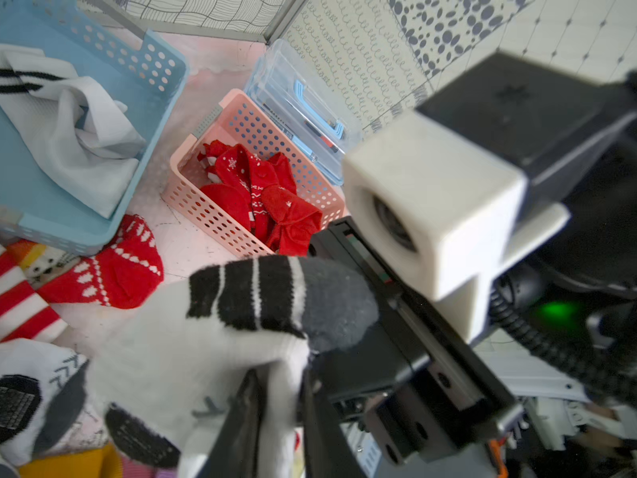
Query: If the camera had to face away from the pink basket @ <211, 223>, which way would it rotate, right or left?
Result: right
Query: Is less or more of the blue basket @ <161, 70> found on the photo's left half than on its right half?
Result: more
Query: Which half of the photo could you skip when looking for the part of the blue basket @ <161, 70>, right or left?
Result: right
